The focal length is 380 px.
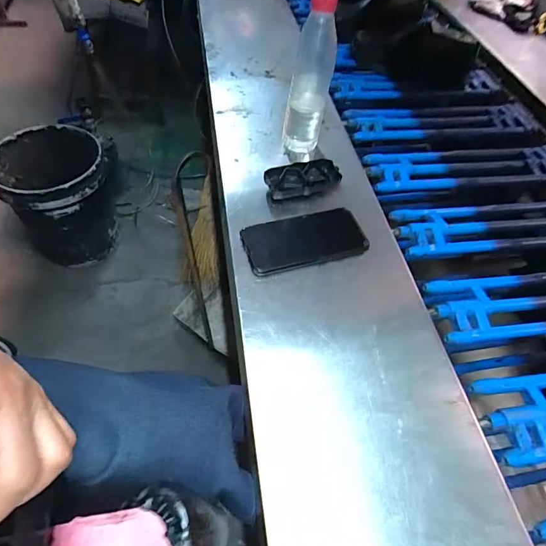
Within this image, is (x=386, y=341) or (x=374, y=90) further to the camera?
(x=374, y=90)

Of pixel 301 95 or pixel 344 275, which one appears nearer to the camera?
pixel 344 275

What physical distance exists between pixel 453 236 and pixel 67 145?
3.783 feet

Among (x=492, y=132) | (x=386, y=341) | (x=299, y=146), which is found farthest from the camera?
(x=492, y=132)

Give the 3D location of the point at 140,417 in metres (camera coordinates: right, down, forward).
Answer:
(-0.109, 0.118, 0.313)

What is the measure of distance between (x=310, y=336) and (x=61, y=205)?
0.930 metres

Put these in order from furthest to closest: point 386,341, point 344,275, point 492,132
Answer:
point 492,132
point 344,275
point 386,341

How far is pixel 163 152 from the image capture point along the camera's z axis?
1719 mm

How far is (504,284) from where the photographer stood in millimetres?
570

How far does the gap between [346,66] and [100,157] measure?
735mm

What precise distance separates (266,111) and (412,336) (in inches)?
19.12

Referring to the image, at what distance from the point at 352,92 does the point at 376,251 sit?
0.518 m

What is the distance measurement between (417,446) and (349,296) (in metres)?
0.177

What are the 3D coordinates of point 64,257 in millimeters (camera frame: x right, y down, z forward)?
(-728, -55, 1312)

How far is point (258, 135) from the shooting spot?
0.646m

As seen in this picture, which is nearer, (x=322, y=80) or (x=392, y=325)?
(x=392, y=325)

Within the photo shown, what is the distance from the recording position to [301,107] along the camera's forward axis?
594 millimetres

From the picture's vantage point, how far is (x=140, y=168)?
1728 mm

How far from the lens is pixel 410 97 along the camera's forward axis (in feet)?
2.812

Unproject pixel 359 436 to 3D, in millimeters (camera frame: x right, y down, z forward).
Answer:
(86, 163, 387)

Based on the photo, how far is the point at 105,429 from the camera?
30.1 cm

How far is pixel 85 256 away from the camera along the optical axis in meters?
1.311

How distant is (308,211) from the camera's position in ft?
1.779
